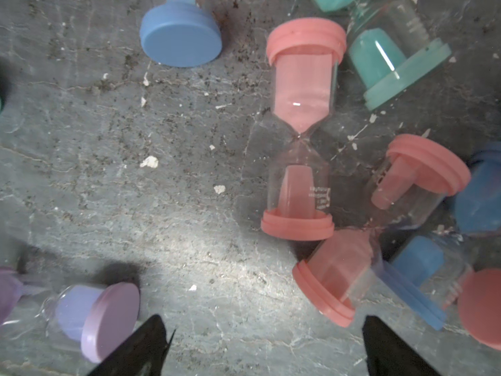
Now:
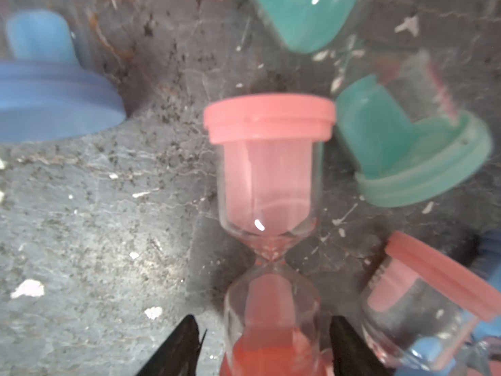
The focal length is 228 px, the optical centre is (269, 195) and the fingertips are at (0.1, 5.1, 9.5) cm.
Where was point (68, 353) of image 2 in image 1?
[165, 209]
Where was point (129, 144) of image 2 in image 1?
[217, 74]
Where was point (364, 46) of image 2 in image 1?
out of view
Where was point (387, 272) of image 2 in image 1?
[389, 171]
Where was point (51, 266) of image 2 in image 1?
[164, 149]
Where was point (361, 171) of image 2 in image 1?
[366, 90]
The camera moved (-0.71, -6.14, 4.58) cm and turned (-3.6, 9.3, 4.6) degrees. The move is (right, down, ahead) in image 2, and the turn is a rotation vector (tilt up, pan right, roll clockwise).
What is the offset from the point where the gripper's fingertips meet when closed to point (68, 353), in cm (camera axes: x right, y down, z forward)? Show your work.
Same point in image 1: (165, 209)
Lens distortion: small
Corrected for the turn = (165, 209) rotated by (3.6, -9.3, -4.6) degrees = (118, 206)
Disparity in y = 206 - 353 = -147 px
Pixels from centre = 206 - 195 = 11 px
Depth = (focal length · move down - pixels from centre · move ahead) / disparity = (228 · (-6.14) - 11 · 4.58) / (-147) = (-1399.92 - 50.38) / (-147) = -1450.3 / (-147) = 9.9 cm
Right of the camera ≈ -8.7 cm
Down from the camera ≈ 6.4 cm
From the fingertips = (right, down, depth) - fingertips = (-8.7, 6.4, 9.9) - (0.1, 5.1, 9.5) = (-8.8, 1.3, 0.4) cm
If I closed now, would that point be between the fingertips? no
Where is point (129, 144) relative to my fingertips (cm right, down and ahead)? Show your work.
Same point in image 1: (217, 74)
Lens distortion: small, but non-square pixels can throw off triangulation
Depth by eye ≈ 9.4 cm
Right of the camera = (x - centre x) · depth / focal length = (129 - 269) · 9.4 / 228 = -5.8 cm
Down from the camera = (y - centre y) · depth / focal length = (144 - 195) · 9.4 / 228 = -2.1 cm
From the fingertips = (right, down, depth) - fingertips = (-5.8, -2.1, 9.4) - (0.1, 5.1, 9.5) = (-5.9, -7.2, -0.1) cm
If I closed now, would that point be between the fingertips? no
